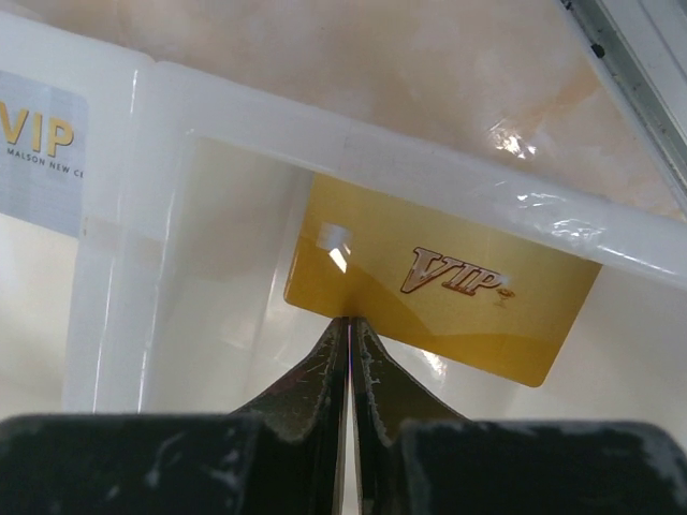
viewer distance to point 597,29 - 0.149 m.
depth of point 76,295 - 0.096 m.
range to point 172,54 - 0.159 m.
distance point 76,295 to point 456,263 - 0.095 m.
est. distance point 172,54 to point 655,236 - 0.153 m.
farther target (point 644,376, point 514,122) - Point 514,122.
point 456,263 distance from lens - 0.133 m.
